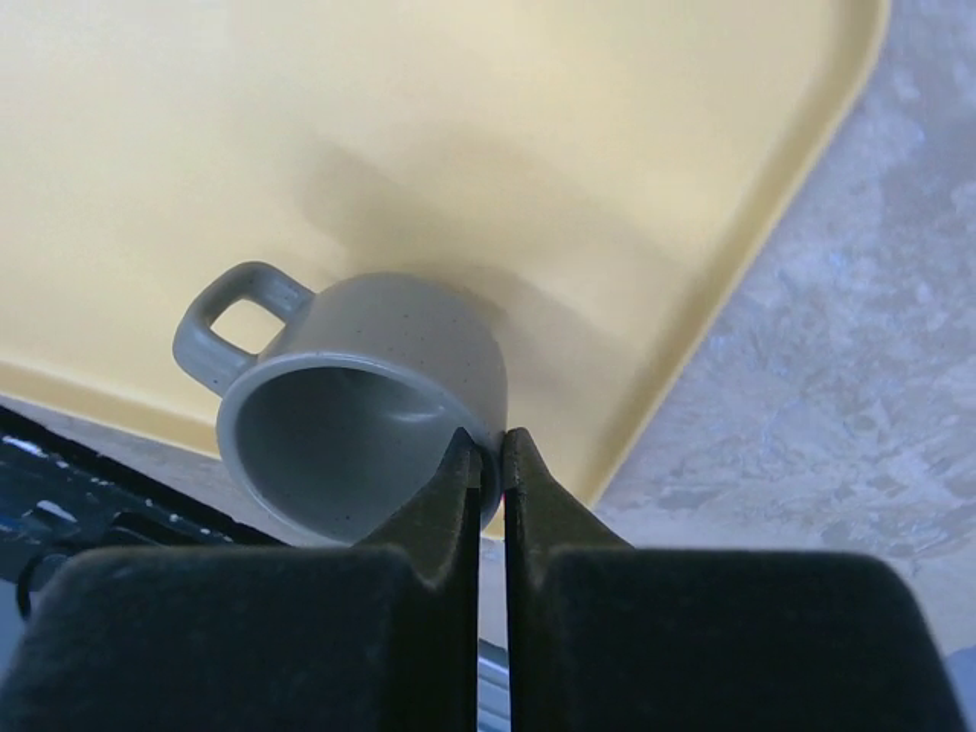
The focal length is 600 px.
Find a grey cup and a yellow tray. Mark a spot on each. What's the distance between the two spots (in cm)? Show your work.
Grey cup: pixel (340, 418), depth: about 17.3 cm
Yellow tray: pixel (584, 163), depth: about 16.2 cm
Difference in the image plane: about 9.8 cm
Depth difference = 17.3 - 16.2 = 1.1 cm
Total distance = sqrt(difference in the image plane^2 + depth difference^2) = sqrt(9.8^2 + 1.1^2) = 9.9 cm
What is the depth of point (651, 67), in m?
0.147
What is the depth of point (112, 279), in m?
0.201
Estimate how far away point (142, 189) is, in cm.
18.0
